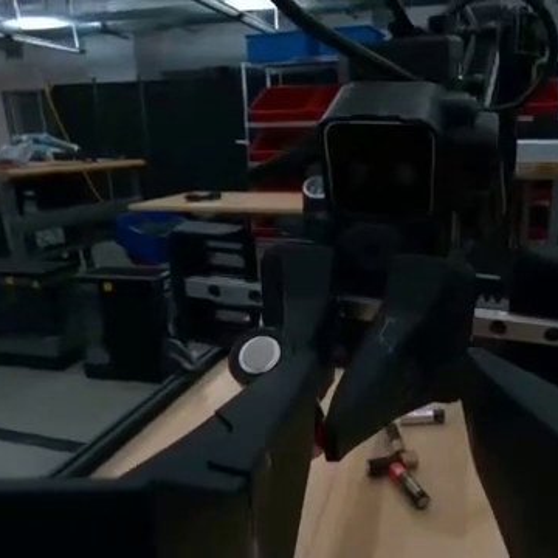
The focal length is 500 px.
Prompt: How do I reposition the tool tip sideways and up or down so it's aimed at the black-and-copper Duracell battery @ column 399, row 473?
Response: The move is 3.9 centimeters to the right and 25.6 centimeters down.

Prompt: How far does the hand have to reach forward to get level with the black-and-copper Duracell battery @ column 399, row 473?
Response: The black-and-copper Duracell battery @ column 399, row 473 is 26.6 centimeters ahead.

